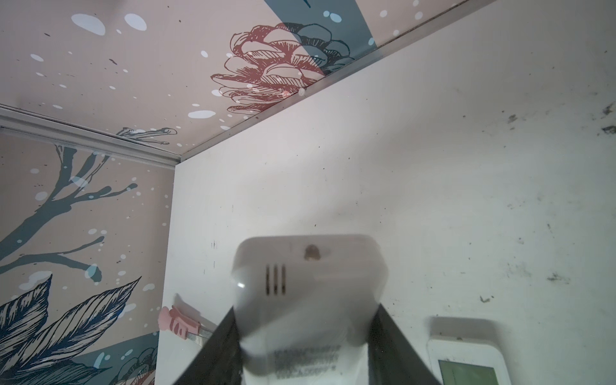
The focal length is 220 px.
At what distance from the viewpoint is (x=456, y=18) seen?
9.23 inches

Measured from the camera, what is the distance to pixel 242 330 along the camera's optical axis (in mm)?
75

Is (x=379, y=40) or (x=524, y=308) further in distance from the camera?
(x=379, y=40)

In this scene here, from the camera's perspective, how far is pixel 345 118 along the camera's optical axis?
299 mm

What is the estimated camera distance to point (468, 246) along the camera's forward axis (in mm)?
198

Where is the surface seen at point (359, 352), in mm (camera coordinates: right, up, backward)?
(20, -60, -84)

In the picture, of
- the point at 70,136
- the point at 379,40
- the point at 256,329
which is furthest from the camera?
the point at 70,136

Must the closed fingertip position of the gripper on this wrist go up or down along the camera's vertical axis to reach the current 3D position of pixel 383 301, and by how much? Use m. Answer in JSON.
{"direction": "down", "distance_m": 0.064}

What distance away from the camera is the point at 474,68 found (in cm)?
21.5

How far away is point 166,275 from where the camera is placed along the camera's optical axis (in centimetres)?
56.8

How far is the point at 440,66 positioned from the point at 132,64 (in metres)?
0.44

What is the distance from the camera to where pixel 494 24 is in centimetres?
21.0

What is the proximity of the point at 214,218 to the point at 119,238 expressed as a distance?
31.0 cm

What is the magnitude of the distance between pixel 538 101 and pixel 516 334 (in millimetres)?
181

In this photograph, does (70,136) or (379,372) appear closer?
(379,372)

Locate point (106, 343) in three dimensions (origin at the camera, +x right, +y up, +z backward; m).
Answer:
(-0.481, -0.348, -0.519)

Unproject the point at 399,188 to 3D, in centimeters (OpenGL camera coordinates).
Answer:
(10.4, 0.1, -24.2)

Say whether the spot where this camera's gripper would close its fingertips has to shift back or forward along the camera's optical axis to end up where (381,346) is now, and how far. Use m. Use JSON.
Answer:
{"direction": "back", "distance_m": 0.020}

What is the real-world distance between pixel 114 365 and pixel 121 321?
0.09m

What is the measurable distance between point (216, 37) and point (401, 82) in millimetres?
257

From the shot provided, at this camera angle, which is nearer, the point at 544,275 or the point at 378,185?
the point at 544,275

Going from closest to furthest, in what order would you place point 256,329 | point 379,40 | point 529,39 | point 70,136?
1. point 256,329
2. point 529,39
3. point 379,40
4. point 70,136

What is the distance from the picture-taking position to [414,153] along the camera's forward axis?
0.24 meters

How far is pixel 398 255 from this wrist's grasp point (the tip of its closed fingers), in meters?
0.17

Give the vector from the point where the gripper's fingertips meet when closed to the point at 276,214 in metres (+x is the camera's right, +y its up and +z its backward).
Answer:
(-0.049, 0.012, -0.260)

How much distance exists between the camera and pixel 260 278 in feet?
0.23

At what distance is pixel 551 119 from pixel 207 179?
0.55 metres
